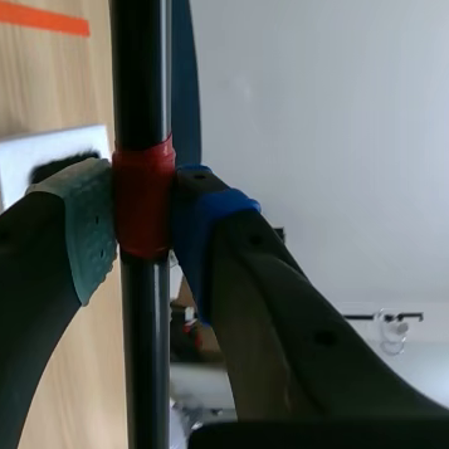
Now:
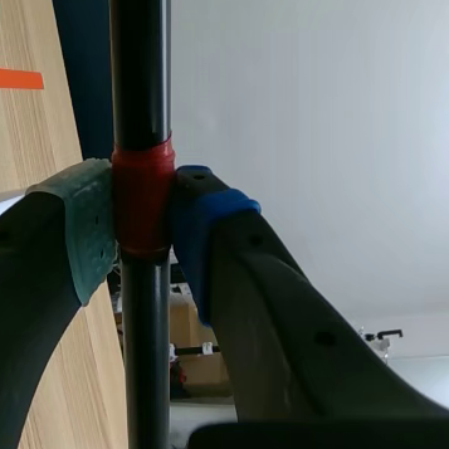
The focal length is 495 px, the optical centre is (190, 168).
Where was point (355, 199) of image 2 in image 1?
[386, 179]
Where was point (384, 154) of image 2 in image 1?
[421, 135]
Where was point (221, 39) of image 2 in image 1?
[265, 6]
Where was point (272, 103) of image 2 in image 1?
[310, 76]
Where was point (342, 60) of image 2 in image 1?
[387, 36]
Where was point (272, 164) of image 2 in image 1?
[305, 137]
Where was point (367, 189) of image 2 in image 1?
[400, 170]
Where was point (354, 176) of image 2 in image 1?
[387, 156]
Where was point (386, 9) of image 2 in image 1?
out of view
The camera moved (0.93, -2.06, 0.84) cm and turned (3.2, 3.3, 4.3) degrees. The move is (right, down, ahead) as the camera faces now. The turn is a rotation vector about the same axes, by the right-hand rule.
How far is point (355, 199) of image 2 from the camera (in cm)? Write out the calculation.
Match in image 1: (386, 179)
Lens distortion: small
Without the rotation = (386, 179) rotated by (-3.2, -3.3, -4.3) degrees = (355, 193)
Shift in y = 193 - 199 = -6 px, too small to triangulate
Estimated depth: about 171.4 cm
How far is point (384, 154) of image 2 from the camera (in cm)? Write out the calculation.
Match in image 1: (421, 135)
Lens distortion: small
Without the rotation = (421, 135) rotated by (-3.2, -3.3, -4.3) degrees = (385, 147)
Shift in y = 147 - 154 = -7 px, too small to triangulate
Estimated depth: about 159.6 cm
